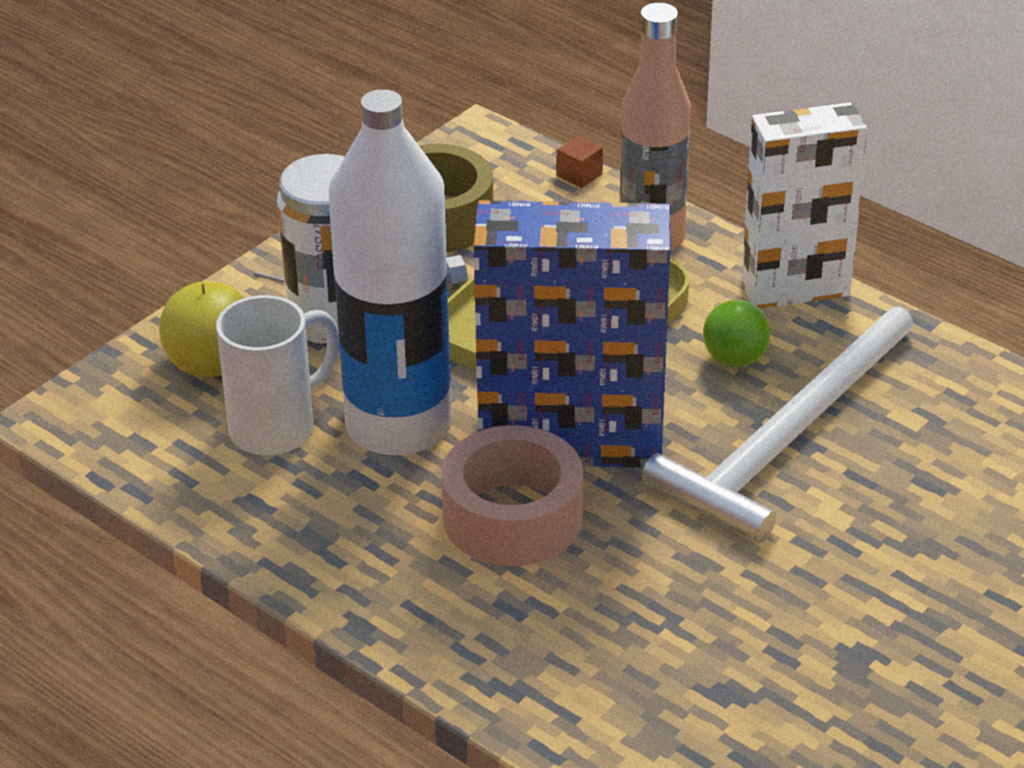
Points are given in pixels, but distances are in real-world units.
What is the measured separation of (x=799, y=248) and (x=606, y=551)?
35.9cm

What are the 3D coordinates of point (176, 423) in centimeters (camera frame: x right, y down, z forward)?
(-27.6, 3.2, 196.5)

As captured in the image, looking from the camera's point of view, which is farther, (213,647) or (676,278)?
(213,647)

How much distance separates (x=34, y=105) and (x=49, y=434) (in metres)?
2.177

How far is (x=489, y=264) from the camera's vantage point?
5.882 feet

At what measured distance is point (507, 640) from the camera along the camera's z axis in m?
1.771

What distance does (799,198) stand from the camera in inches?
78.97

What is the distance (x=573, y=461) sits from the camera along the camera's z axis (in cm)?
185.2

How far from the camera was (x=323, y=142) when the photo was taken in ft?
12.907

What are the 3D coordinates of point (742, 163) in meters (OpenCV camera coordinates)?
(0.374, -0.358, 3.875)

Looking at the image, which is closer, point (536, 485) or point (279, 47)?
point (536, 485)

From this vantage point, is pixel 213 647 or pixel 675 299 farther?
pixel 213 647

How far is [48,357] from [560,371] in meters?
1.803

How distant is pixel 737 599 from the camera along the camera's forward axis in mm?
1802

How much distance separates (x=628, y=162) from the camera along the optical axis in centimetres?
208.8

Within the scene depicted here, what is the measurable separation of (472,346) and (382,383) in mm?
167

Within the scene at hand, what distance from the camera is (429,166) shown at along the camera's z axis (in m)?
1.804

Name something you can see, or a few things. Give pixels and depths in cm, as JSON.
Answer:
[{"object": "mug", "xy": [270, 372], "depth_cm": 187.9}, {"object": "box", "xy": [574, 323], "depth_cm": 182.5}]
